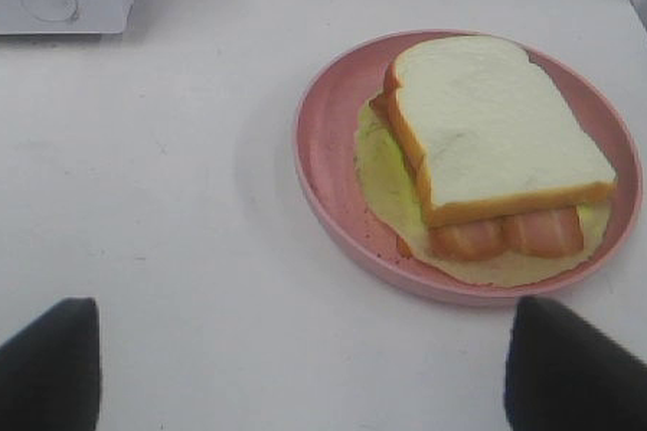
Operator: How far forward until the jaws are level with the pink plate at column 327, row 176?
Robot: ~302 mm
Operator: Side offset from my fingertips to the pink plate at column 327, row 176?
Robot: Right by 19 mm
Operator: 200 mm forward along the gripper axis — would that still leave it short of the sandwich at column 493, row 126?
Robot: Yes
